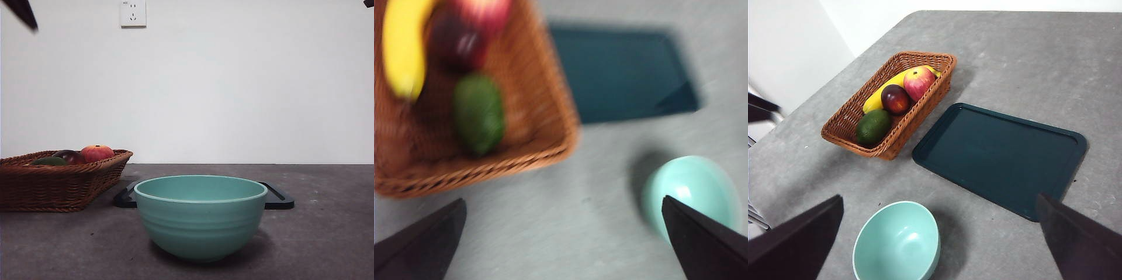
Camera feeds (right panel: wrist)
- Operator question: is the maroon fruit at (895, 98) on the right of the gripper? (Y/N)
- N
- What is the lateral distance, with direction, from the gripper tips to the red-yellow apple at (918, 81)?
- Approximately 4cm to the left.
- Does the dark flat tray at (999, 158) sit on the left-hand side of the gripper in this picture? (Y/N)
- N
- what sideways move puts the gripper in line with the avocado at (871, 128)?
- Maybe 13cm to the left.
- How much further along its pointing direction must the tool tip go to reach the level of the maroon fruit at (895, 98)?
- Approx. 43cm.
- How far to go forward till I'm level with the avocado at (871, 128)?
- Around 38cm forward.
